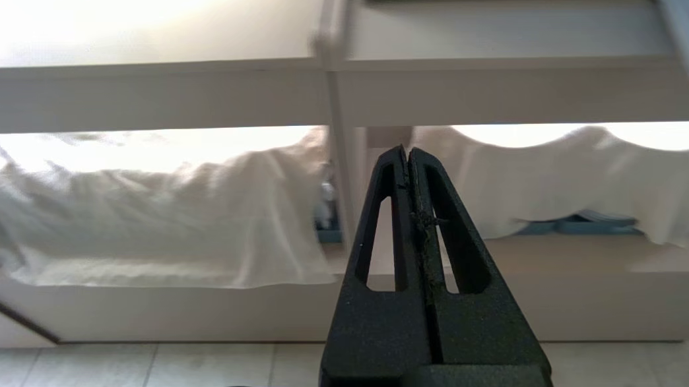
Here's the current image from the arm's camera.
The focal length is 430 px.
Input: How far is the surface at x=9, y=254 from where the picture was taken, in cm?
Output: 91.9cm
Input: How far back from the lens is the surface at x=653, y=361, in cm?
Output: 105.7cm
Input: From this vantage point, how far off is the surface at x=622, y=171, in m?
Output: 0.697m
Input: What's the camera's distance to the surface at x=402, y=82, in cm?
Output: 46.7cm
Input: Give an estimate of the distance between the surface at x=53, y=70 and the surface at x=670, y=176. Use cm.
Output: 90.0cm
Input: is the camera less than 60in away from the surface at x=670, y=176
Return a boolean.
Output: True
